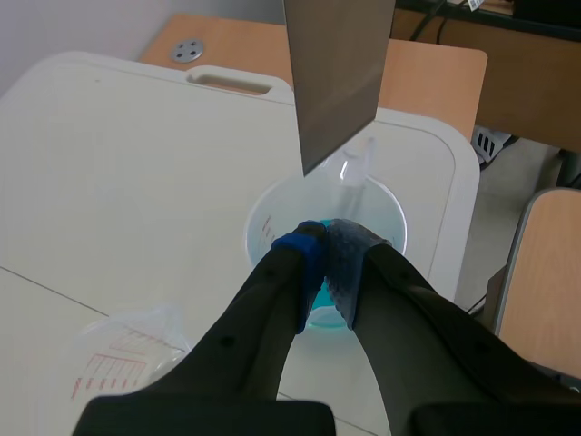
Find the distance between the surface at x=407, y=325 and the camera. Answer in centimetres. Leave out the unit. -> 8.1
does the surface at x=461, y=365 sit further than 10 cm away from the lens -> nope
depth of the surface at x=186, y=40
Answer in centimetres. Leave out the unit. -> 80.6
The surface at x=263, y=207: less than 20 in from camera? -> yep
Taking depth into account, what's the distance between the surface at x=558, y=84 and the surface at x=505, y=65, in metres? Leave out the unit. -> 0.136
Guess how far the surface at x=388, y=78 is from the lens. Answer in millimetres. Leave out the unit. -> 680
